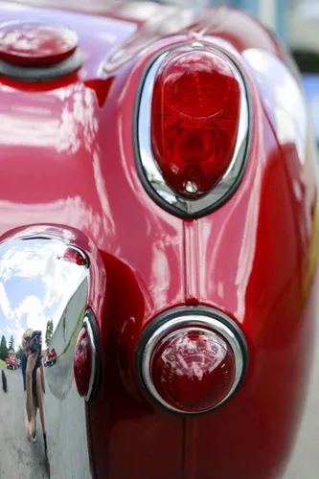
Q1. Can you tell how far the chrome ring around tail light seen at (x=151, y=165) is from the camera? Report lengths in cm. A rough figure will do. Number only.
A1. 72

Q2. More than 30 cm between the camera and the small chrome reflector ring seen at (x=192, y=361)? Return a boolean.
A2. true

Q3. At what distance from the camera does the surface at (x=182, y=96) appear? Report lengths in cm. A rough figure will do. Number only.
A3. 71

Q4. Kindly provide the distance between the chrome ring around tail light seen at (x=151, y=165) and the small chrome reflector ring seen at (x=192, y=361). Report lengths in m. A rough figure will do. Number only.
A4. 0.14

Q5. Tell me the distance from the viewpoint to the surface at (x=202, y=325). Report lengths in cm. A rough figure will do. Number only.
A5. 69

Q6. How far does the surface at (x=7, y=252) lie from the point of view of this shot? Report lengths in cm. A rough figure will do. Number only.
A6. 67

